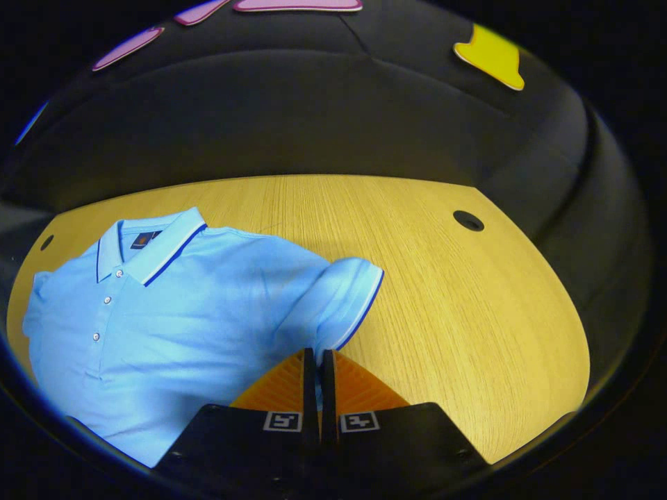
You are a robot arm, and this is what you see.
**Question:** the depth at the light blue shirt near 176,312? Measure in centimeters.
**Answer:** 15.2 cm

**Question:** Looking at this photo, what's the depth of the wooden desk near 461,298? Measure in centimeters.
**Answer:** 19.7 cm

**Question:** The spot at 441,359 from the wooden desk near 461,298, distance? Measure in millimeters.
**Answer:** 79 mm

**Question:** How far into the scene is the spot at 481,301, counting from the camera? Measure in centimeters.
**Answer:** 19.6 cm

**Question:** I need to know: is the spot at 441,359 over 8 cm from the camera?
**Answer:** yes

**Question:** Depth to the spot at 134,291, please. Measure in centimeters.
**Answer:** 15.1 cm

